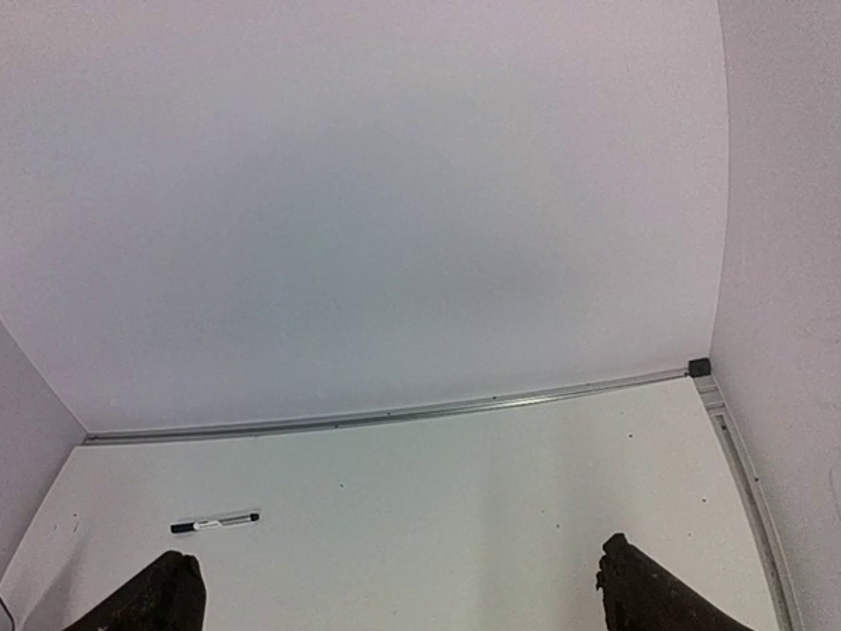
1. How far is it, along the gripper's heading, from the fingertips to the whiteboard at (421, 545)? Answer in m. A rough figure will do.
0.28 meters
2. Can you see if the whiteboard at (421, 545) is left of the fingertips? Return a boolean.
false
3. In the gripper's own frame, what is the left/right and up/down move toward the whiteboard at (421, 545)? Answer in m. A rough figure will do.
0.03 meters to the right / 0.34 meters down
